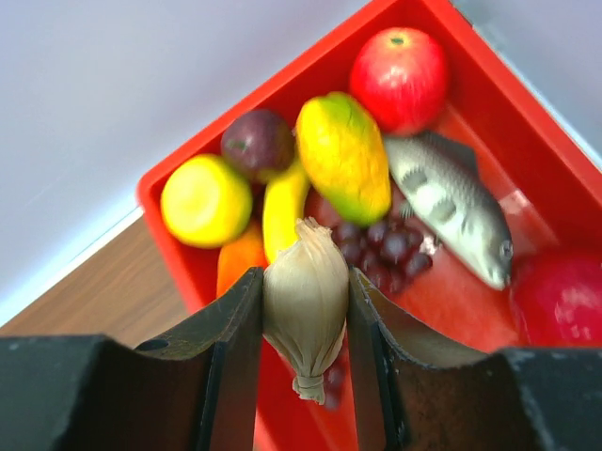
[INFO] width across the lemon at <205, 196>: 0.07 metres
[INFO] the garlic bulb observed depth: 0.12 metres
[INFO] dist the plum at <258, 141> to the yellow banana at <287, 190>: 0.06 metres
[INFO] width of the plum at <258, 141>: 0.05 metres
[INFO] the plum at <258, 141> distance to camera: 0.27 metres
